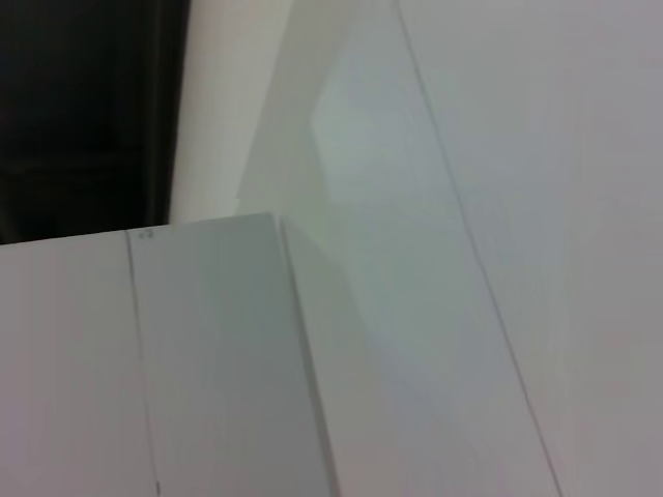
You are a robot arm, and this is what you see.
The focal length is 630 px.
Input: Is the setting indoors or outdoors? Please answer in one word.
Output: Indoors
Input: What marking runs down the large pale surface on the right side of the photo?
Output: A thin, dark, slanting line runs down the surface.
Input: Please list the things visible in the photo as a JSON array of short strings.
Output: ["pale flat panels", "thin dark seam lines", "shadows", "dark area"]
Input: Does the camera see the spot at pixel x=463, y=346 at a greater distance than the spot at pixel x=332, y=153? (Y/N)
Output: N
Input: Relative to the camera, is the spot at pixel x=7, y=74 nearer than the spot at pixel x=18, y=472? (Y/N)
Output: N
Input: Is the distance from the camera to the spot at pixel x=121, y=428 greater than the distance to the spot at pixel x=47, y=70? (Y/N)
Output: N
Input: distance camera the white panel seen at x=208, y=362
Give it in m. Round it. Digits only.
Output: 1.4
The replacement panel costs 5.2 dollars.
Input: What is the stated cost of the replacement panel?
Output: The replacement panel costs 5.2 dollars.
